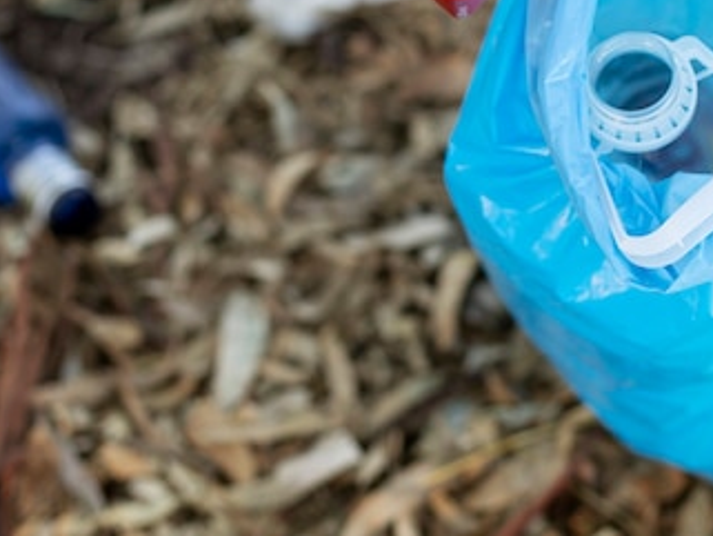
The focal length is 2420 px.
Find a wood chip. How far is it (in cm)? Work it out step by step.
Location: (298, 474)
Endpoints: (232, 508), (358, 443)
Size in the image = √((358 - 232)² + (508 - 443)²) = 142 px
Real size ≈ 7.4 cm
Depth = focal length · real size / size in the image = 2420 · 7.4 / 142 = 126.1 cm
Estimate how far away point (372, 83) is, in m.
1.454
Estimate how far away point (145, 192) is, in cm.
140.7
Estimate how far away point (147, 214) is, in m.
1.393
